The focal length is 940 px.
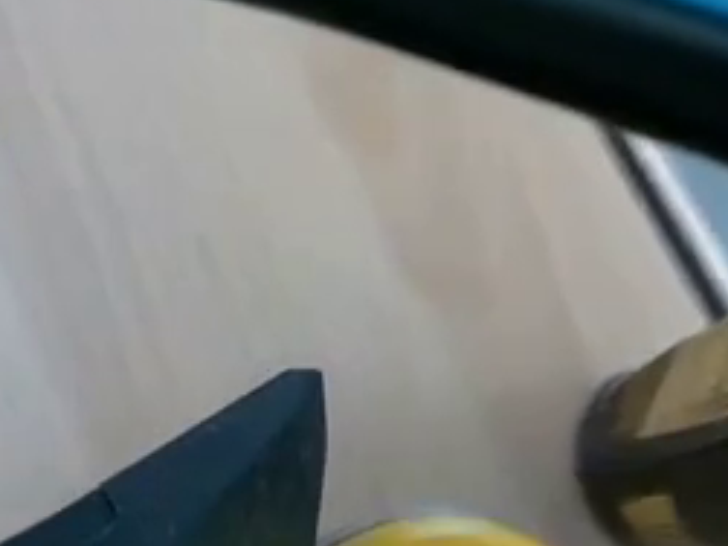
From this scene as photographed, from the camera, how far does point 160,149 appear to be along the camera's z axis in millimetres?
238

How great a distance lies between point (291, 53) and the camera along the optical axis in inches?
9.96

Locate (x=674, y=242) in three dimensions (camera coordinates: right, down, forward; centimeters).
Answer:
(9.0, -0.9, 26.2)

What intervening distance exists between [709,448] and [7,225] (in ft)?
0.534

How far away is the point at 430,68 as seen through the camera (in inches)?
10.21

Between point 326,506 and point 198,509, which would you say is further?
point 326,506

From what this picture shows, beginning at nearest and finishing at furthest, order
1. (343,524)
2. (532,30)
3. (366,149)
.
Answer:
(532,30)
(343,524)
(366,149)

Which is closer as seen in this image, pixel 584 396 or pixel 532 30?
pixel 532 30

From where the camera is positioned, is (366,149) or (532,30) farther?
(366,149)

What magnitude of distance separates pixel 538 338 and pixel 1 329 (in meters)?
0.127

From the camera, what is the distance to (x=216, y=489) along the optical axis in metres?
0.076

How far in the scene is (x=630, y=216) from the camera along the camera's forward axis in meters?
0.256

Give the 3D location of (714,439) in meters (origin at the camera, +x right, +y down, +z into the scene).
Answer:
(0.067, 0.032, 0.173)

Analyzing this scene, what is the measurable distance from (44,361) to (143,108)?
6.7 cm

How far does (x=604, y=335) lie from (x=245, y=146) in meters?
0.105

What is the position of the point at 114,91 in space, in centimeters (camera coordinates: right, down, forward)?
(-6.2, -4.6, 24.1)

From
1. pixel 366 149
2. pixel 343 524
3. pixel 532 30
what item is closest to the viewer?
pixel 532 30

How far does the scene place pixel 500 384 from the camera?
234 mm

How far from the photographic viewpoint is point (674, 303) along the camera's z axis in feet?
0.821

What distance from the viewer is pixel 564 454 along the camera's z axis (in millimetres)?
231

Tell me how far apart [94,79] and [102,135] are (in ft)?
0.051

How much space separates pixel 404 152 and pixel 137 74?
0.232 feet

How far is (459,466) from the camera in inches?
8.90
